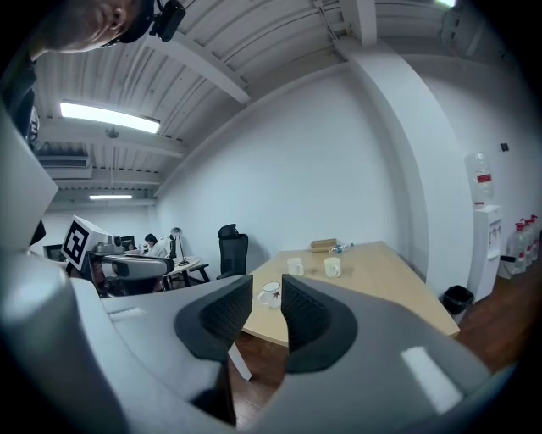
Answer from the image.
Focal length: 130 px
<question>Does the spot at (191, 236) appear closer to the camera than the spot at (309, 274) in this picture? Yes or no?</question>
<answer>No.</answer>
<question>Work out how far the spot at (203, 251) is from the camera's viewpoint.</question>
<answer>Approximately 214.0cm.</answer>
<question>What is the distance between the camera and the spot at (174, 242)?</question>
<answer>Approximately 248.3cm.</answer>
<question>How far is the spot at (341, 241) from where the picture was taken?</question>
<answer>Approximately 106.6cm.</answer>
